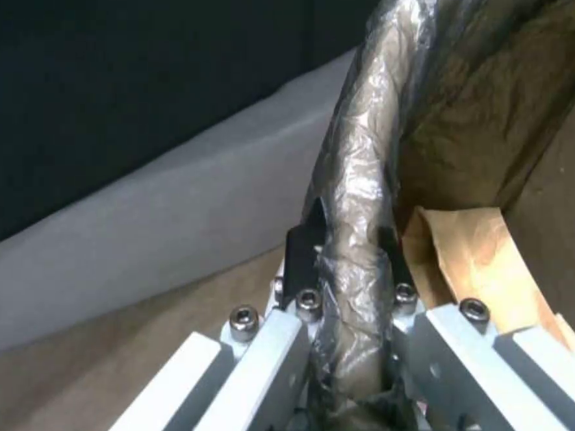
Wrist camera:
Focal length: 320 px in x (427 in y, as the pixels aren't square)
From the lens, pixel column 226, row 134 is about 298 mm away.
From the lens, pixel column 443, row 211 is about 254 mm away.
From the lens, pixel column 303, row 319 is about 93 mm away.
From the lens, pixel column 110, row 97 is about 222 mm away.
